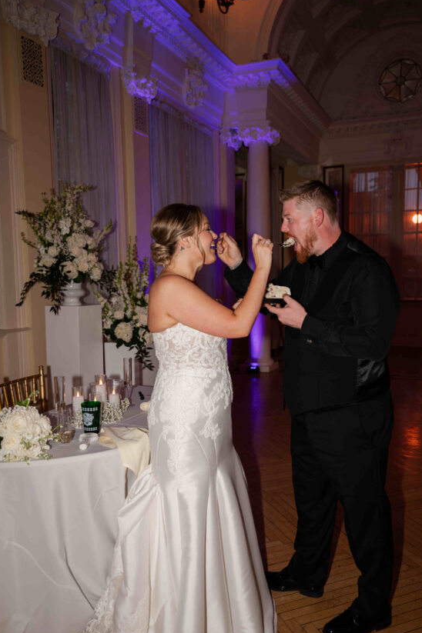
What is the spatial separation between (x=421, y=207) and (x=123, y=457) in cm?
1067

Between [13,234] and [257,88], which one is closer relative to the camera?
[13,234]

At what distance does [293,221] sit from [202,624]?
162cm

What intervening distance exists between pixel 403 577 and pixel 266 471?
1598 millimetres

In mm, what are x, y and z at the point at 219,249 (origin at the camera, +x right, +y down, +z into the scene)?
(37, -304, 2390)

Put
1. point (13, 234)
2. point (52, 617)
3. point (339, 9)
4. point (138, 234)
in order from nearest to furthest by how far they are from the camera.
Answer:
point (52, 617)
point (13, 234)
point (138, 234)
point (339, 9)

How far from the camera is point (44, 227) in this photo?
3781 millimetres

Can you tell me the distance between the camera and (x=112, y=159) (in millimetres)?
5721

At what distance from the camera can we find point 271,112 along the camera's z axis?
8.48 meters

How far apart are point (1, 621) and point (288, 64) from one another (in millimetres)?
8323

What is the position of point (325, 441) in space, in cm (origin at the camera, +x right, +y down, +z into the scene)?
(48, 53, 218)

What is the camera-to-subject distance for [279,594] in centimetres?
259

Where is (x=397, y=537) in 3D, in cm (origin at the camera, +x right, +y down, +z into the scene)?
(114, 135, 313)

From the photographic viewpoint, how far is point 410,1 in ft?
32.5

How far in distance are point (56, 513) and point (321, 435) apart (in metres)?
1.14

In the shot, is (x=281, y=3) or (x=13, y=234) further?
(x=281, y=3)

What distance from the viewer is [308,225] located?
2.22m

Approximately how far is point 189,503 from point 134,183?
477 centimetres

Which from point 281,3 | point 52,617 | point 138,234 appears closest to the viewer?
point 52,617

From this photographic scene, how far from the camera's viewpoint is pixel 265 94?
8.19 meters

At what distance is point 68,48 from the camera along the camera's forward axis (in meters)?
4.98

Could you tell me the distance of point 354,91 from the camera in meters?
11.5
